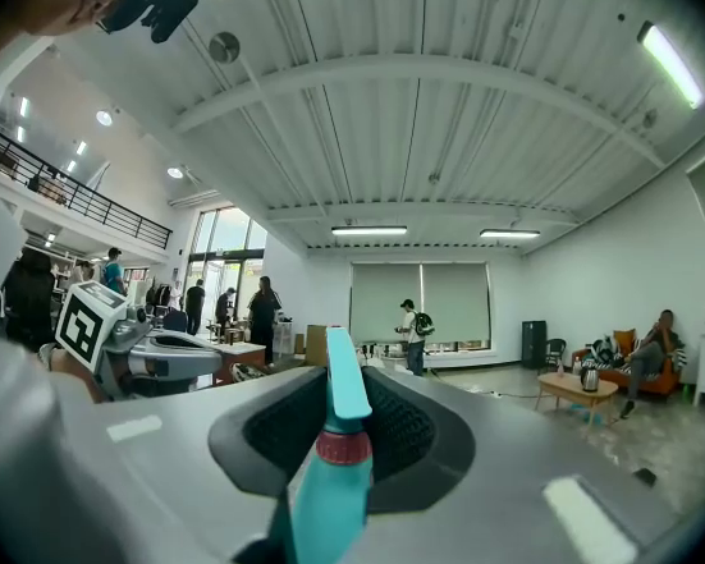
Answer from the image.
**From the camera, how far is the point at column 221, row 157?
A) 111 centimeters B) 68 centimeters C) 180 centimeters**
C

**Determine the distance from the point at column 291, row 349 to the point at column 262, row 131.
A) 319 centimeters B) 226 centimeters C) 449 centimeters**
C

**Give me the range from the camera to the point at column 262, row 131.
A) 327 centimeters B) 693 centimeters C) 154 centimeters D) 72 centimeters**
C

